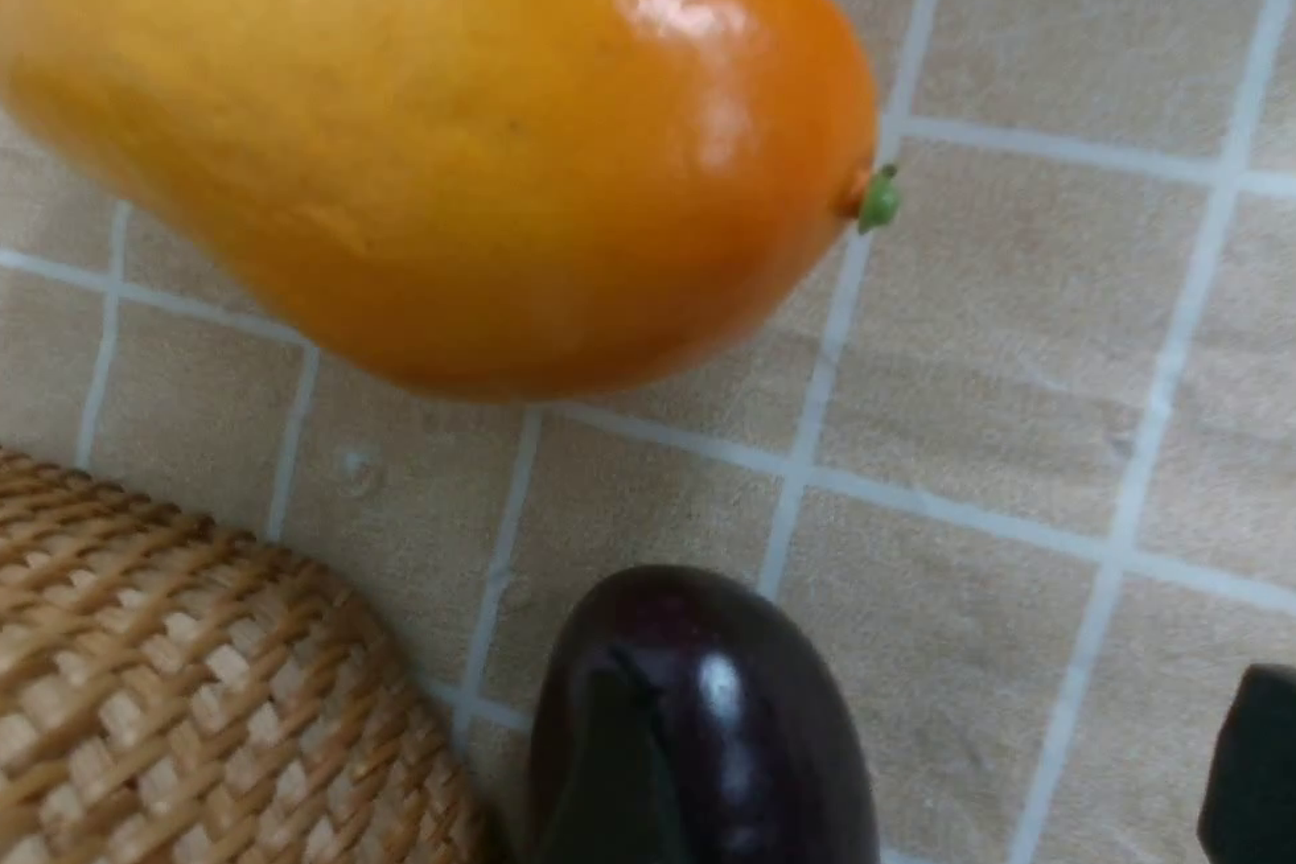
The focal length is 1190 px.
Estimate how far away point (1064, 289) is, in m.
0.15
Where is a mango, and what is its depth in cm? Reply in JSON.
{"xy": [441, 167], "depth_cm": 12.4}
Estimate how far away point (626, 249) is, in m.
0.12
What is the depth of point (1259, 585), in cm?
14.6
